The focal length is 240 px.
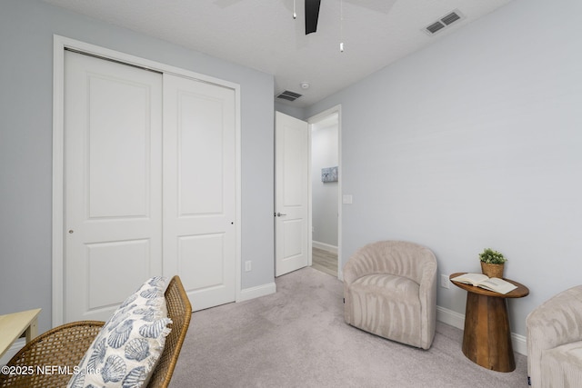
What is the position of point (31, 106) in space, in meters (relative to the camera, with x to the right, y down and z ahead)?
(-1.98, -0.67, 1.84)

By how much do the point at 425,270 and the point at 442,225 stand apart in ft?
1.81

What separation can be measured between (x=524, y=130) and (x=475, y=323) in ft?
4.83

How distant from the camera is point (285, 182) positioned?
144 inches

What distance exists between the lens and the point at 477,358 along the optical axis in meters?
1.70

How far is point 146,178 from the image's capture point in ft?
7.64

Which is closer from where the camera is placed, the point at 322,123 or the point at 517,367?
the point at 517,367

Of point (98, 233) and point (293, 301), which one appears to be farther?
point (293, 301)

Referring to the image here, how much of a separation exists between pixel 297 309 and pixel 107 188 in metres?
2.15

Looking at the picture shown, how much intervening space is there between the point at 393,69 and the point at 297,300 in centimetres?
284

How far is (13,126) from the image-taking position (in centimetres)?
179

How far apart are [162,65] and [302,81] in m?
1.66

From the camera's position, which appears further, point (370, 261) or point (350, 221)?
point (350, 221)

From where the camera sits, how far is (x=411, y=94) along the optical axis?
257cm

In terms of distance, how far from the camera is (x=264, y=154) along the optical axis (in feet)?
9.72

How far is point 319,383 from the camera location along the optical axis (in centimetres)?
153

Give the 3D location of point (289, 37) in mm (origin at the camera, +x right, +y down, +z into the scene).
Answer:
(-13, -1486, 2301)

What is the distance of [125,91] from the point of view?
222cm

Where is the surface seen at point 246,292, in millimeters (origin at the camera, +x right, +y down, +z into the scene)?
(-509, 1135, 2797)

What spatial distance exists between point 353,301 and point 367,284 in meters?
0.20

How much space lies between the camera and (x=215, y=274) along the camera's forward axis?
2.66 metres

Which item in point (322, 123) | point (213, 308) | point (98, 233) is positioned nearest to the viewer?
point (98, 233)

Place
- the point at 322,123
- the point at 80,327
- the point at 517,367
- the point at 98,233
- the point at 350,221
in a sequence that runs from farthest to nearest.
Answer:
the point at 322,123
the point at 350,221
the point at 98,233
the point at 517,367
the point at 80,327
